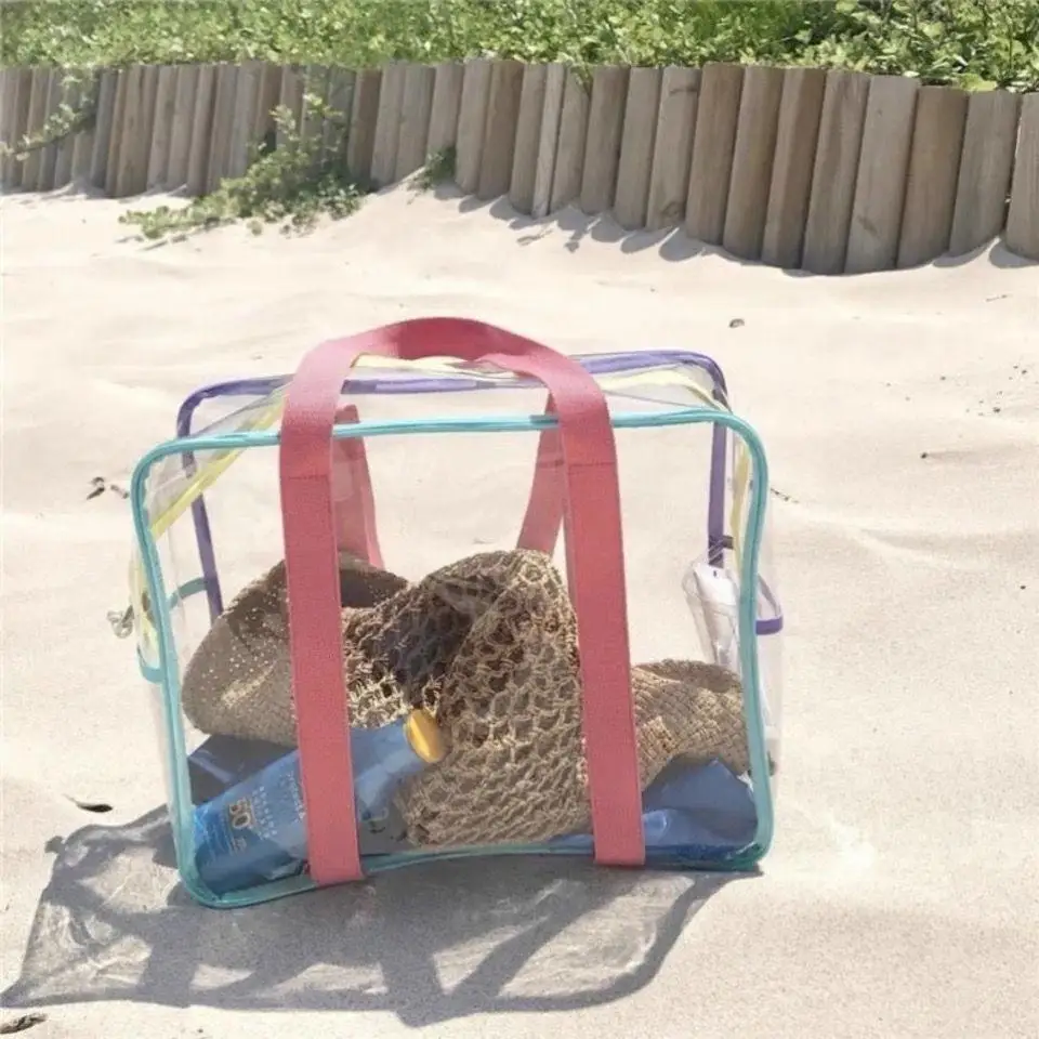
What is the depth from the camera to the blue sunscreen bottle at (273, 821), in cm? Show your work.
Edge pixels: (196, 871), (437, 723)
Real size across the line of sight ≈ 28.9 cm
Apparent size = √((437 − 196)² + (871 − 723)²) = 283 px
Focal length ≈ 1520 px
Distance from the camera = focal length × real size / apparent size = 1520 × 28.9 / 283 = 155.2 cm
